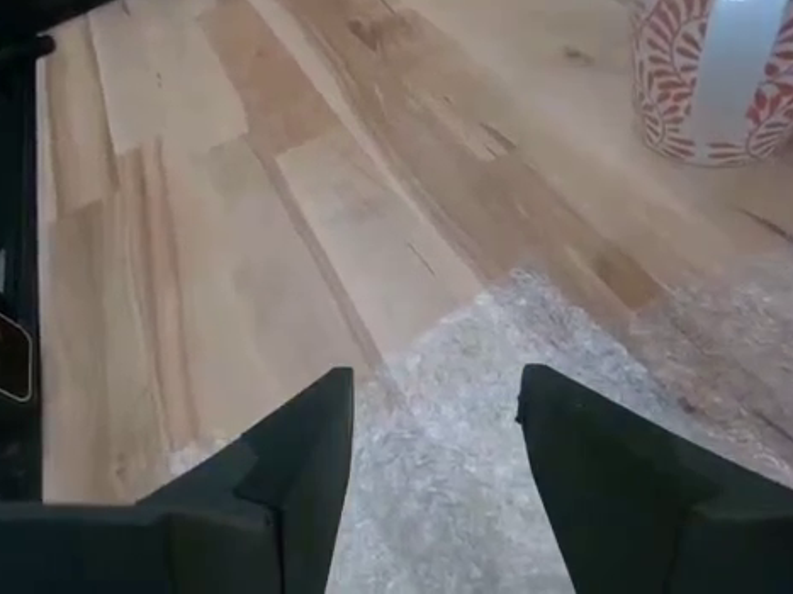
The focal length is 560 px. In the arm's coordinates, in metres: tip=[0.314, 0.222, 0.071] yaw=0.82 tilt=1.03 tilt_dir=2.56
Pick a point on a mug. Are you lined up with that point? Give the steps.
Mug: at (739, 60)
Going straight down, the gripper lands at: (494, 510)
Error right in the image ≈ 0.102 m
Error up in the image ≈ 0.118 m
Image right, in the arm's axes = (cos(yaw), sin(yaw)) = (cos(0.82), sin(0.82)) = (0.682, 0.731)
Image up, in the arm's axes = (-sin(yaw), cos(yaw)) = (-0.731, 0.682)
Move = error right · image right + error up · image up = 0.102 · (0.682, 0.731) + 0.118 · (-0.731, 0.682) = (-0.017, 0.155) m
Target = tip + move = (0.314, 0.222) + (-0.017, 0.155) = (0.297, 0.377) m
Length of the move = √((-0.017)² + 0.155²) = 0.156 m
Lined up (within 0.02 m)? 0.156 ≥ 0.02, so no
